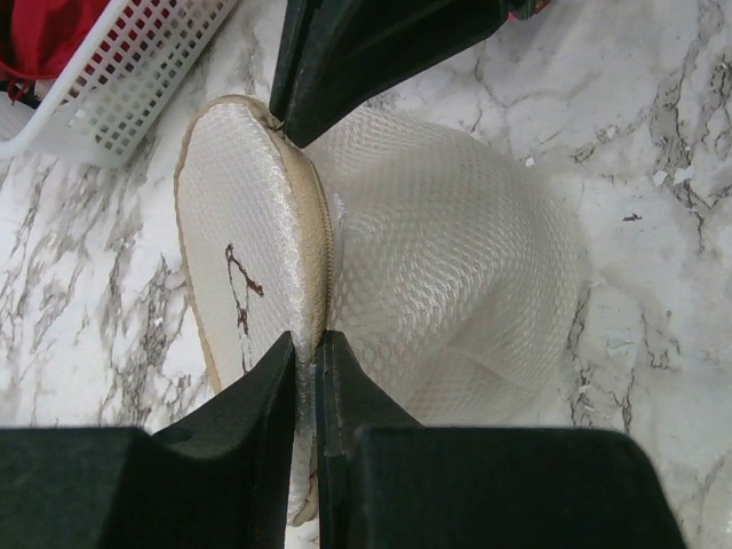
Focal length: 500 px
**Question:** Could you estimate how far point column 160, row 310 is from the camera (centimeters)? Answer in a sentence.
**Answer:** The range from the camera to point column 160, row 310 is 38.1 cm.

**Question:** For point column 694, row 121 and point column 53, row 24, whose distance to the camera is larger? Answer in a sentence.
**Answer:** Comparing point column 53, row 24 and point column 694, row 121, the more distant object is point column 53, row 24.

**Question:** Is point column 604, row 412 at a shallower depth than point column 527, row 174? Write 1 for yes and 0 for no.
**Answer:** 1

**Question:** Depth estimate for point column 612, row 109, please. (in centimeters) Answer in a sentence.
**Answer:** Point column 612, row 109 has a depth from the camera of 29.3 cm.

